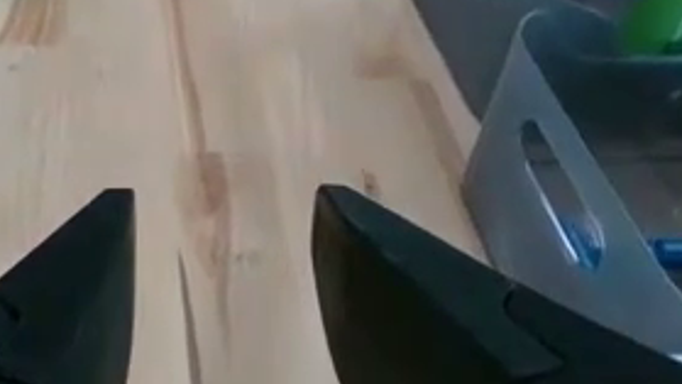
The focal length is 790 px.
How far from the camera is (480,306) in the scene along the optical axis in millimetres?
77

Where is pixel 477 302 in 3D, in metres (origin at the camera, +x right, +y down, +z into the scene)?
(0.012, 0.010, 0.078)

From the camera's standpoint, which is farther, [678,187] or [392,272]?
[678,187]

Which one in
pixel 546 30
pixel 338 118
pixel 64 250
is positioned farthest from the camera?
pixel 338 118

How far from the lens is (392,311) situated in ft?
0.279

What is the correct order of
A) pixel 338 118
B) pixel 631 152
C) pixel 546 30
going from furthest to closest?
1. pixel 631 152
2. pixel 338 118
3. pixel 546 30

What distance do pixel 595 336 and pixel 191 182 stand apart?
26.5 cm

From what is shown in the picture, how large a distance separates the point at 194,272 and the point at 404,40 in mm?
182

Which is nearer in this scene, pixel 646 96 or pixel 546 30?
pixel 546 30

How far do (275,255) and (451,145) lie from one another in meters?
0.108

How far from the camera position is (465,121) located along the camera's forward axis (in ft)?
1.285

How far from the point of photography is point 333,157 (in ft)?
1.167

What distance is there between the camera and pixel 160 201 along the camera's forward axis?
31.6cm

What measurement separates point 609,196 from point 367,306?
0.188 meters

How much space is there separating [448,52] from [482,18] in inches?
1.63

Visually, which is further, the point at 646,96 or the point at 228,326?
the point at 646,96

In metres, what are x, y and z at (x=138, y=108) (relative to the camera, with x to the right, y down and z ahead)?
(-0.089, -0.036, 0.343)

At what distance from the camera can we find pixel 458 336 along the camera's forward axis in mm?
73

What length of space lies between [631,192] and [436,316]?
331mm

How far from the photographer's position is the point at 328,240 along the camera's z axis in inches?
4.05

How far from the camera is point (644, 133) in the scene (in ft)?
1.302

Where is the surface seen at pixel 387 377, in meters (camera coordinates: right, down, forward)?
(0.004, 0.019, 0.088)

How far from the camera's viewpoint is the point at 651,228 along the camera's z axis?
37.5cm
